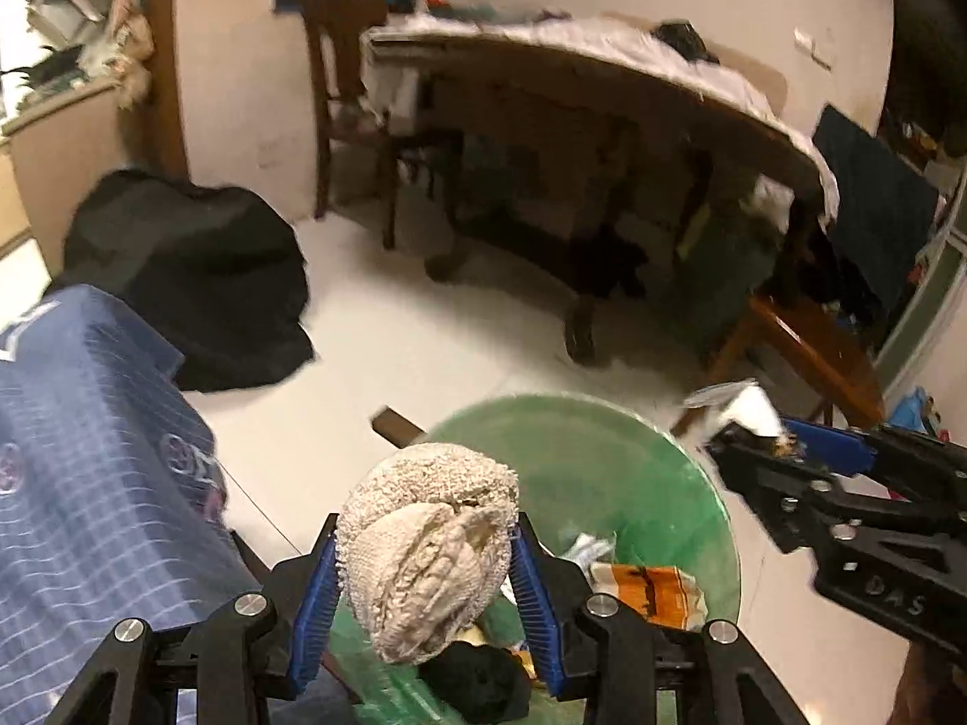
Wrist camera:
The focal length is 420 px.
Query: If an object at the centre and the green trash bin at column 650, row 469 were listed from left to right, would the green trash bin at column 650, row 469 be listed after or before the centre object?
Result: after
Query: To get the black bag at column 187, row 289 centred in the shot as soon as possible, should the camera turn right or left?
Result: left
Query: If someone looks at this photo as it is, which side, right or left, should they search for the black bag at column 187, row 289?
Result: left
